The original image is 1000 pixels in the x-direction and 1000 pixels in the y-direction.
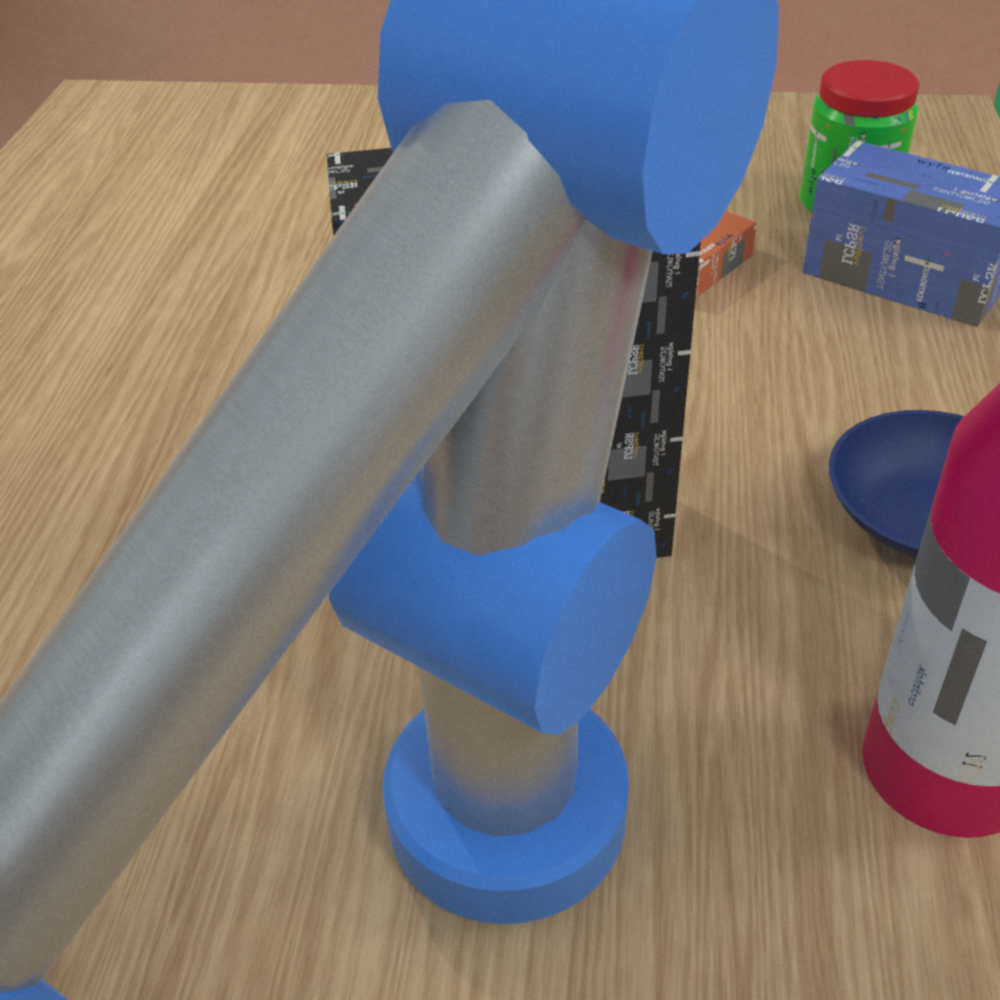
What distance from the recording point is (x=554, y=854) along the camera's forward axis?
1.579 ft

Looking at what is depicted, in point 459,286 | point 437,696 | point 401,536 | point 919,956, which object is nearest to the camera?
point 459,286

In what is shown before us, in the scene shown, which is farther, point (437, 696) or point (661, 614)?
point (661, 614)

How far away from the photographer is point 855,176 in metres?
0.802

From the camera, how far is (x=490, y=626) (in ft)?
1.260

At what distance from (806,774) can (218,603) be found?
31.9 centimetres

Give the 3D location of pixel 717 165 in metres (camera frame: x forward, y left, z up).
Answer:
(0.345, -0.063, 0.098)

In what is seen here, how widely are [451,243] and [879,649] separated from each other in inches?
14.65

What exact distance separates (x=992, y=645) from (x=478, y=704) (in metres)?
0.192

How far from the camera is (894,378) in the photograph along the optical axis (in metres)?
0.761

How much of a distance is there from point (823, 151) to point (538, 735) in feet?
1.939

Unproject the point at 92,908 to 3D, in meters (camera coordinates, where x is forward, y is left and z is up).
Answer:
(0.371, 0.127, -0.128)

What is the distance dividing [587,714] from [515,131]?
0.290 metres

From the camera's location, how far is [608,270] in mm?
348

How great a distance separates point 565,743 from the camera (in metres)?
0.467

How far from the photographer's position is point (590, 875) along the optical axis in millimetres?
492

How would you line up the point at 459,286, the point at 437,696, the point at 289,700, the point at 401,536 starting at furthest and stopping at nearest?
1. the point at 289,700
2. the point at 437,696
3. the point at 401,536
4. the point at 459,286

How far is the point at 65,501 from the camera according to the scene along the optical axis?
0.701 m

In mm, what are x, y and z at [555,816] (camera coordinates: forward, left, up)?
(492, -23, -132)

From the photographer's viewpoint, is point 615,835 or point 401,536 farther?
point 615,835

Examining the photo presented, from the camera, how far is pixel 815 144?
87.7 cm

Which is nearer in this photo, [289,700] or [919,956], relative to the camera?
[919,956]

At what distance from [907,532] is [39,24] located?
9.561 ft
